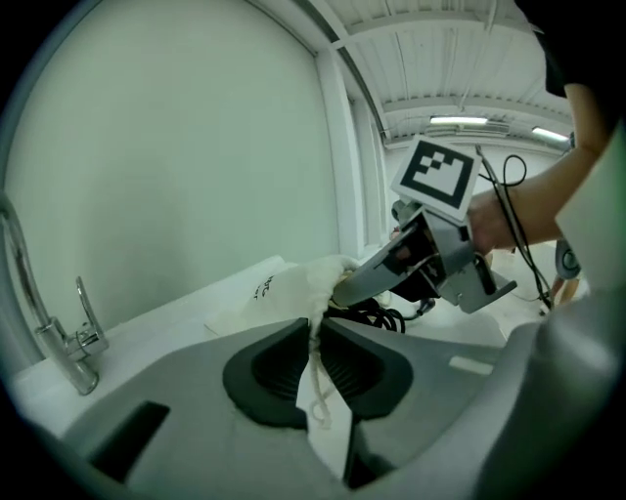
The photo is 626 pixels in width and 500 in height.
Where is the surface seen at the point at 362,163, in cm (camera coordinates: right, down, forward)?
(66.8, -116.2, 180.6)

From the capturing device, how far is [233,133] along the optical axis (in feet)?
1.348

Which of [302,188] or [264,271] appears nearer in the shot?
[264,271]

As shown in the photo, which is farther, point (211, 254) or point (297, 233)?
point (297, 233)

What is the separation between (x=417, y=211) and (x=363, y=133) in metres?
2.300

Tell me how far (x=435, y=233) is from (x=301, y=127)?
967 mm

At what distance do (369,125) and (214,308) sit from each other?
247.5cm

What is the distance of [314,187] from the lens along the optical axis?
2.865 feet

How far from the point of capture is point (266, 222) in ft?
1.908

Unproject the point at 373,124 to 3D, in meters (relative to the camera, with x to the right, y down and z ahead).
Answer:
(1.092, -2.276, 2.128)

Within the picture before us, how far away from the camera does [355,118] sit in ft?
5.416

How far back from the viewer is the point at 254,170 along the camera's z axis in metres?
0.512

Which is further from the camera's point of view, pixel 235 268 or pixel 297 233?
pixel 297 233

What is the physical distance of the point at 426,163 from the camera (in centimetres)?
9.4

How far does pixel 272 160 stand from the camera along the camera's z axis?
0.582 meters

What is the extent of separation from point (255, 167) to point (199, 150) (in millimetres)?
222

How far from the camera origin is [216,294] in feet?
0.945

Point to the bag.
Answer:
[292,288]
